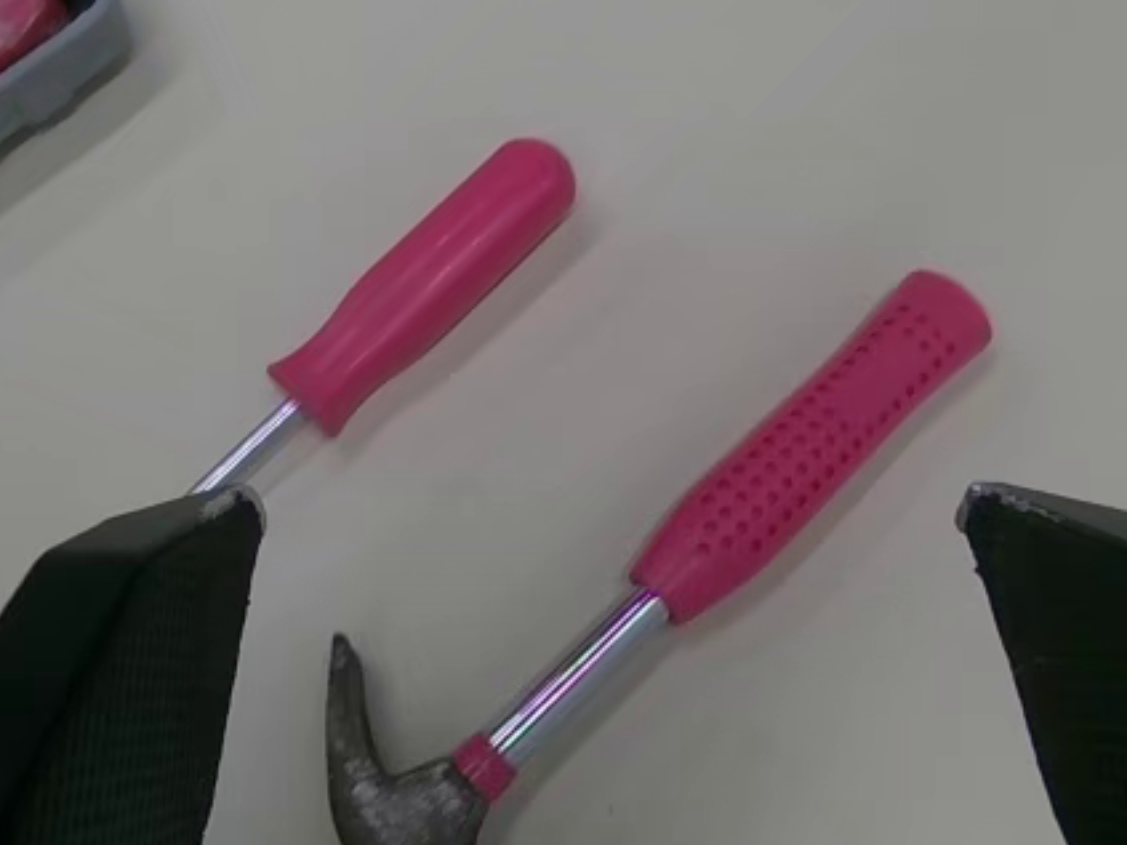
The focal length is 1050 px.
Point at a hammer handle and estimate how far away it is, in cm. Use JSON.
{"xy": [757, 497], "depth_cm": 21.7}
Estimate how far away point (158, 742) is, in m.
0.07
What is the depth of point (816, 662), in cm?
21.7
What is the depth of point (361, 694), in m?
0.21
